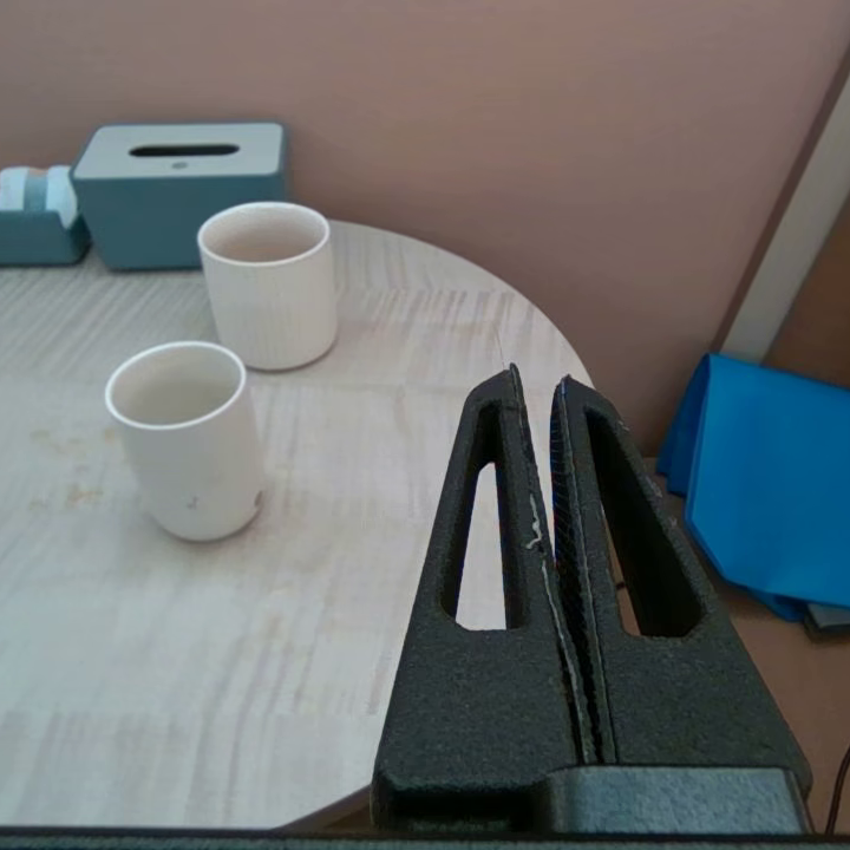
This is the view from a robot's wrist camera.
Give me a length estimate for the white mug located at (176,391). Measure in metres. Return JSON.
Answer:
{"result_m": 0.11}
